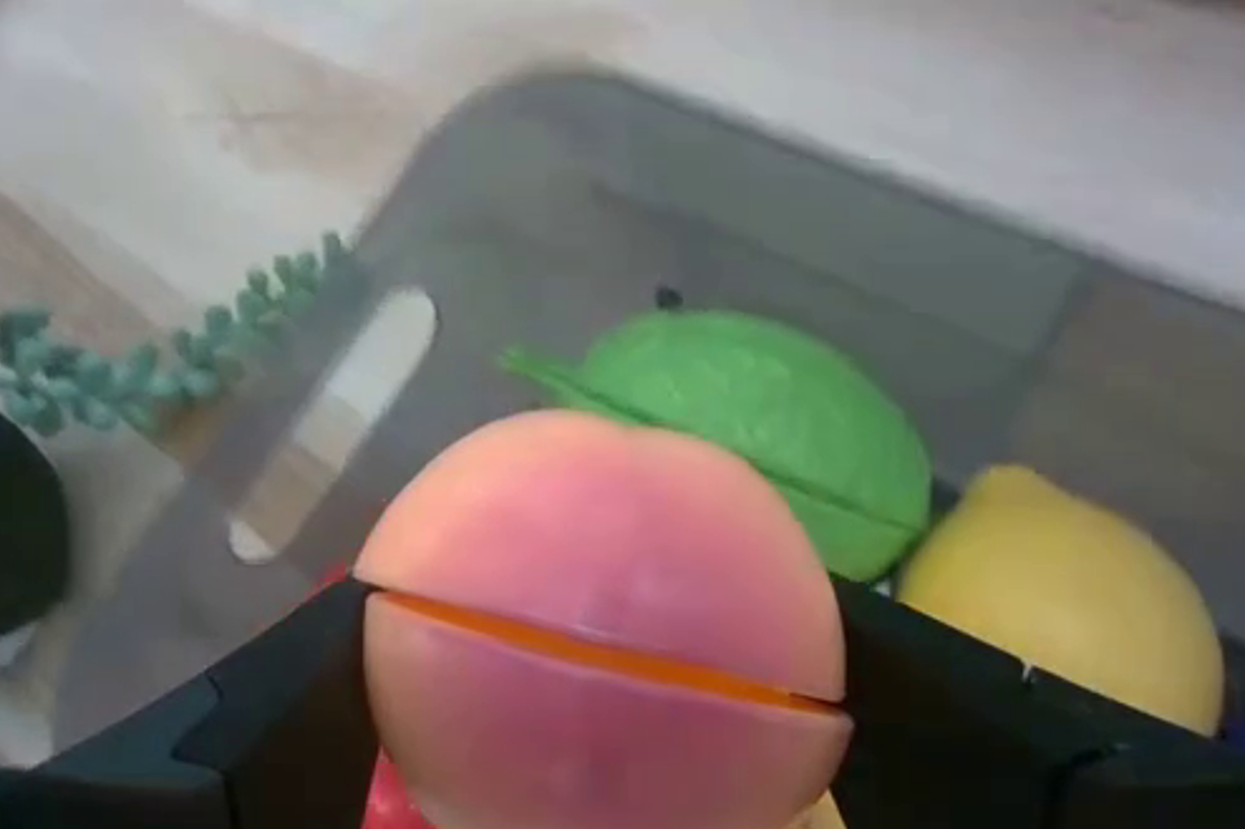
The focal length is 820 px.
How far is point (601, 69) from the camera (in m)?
0.23
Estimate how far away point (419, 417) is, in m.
0.21
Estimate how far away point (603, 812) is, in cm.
7.7
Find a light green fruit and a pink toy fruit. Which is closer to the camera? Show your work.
Light green fruit: pixel (722, 376), depth ≈ 13.9 cm
Pink toy fruit: pixel (603, 626), depth ≈ 7.7 cm
Depths: 7.7 < 13.9
Closer to the camera: pink toy fruit
